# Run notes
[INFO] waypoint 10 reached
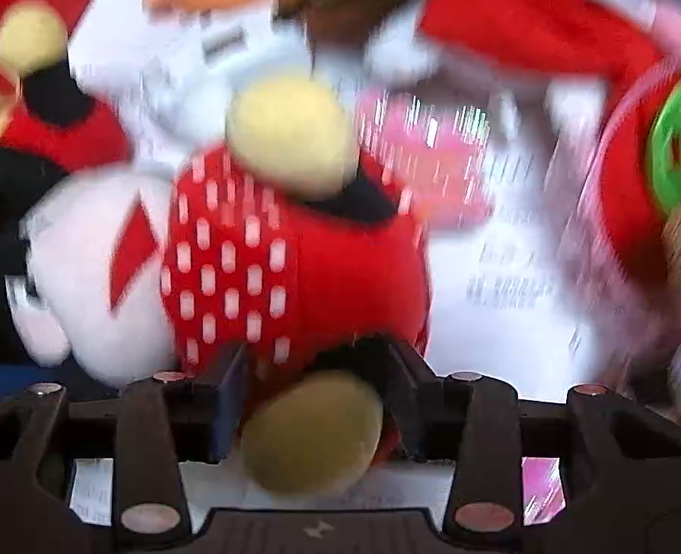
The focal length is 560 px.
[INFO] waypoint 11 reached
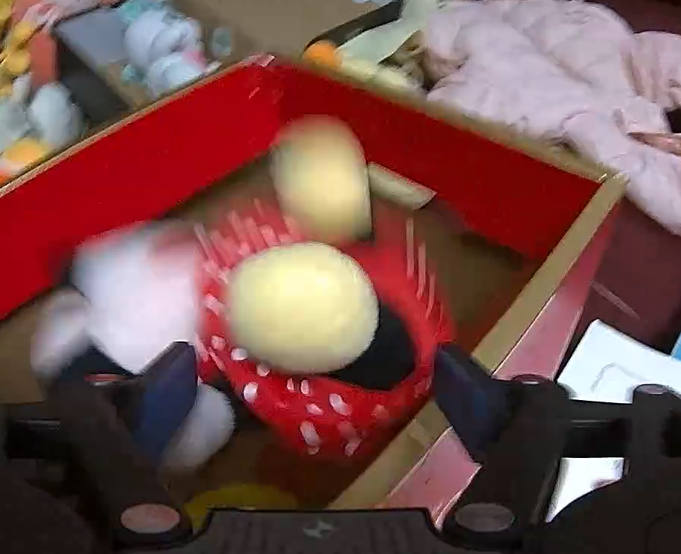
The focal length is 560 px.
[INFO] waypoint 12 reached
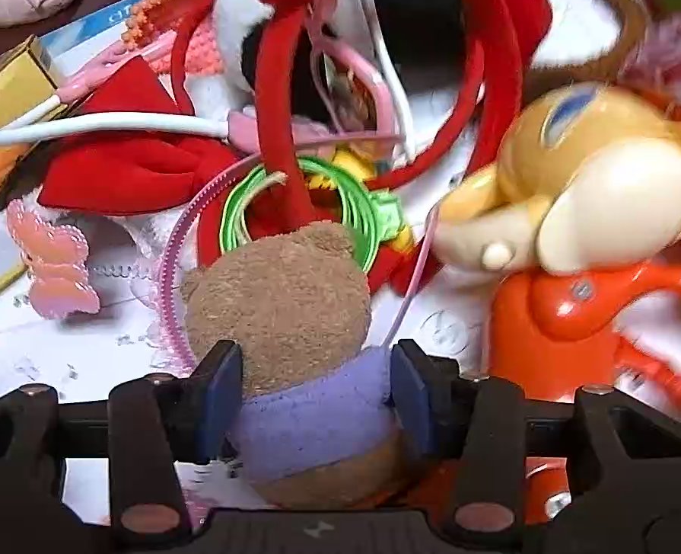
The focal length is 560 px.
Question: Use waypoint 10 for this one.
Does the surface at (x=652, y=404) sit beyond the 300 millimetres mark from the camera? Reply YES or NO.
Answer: NO

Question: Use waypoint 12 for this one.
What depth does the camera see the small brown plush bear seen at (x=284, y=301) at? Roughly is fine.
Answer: 142 millimetres

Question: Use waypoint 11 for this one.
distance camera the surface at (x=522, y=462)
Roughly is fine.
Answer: 73 millimetres

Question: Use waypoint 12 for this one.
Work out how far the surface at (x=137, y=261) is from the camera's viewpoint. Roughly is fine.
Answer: 312 millimetres

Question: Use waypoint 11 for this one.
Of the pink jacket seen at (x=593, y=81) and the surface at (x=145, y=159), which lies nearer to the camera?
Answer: the surface at (x=145, y=159)

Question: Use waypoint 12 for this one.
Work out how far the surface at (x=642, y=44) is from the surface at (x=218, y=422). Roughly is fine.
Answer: 237 millimetres

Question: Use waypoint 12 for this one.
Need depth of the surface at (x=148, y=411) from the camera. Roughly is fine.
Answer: 87 millimetres

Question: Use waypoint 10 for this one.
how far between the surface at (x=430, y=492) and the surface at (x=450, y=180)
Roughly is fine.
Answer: 126 millimetres

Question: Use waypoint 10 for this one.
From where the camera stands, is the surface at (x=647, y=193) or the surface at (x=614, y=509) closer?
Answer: the surface at (x=614, y=509)

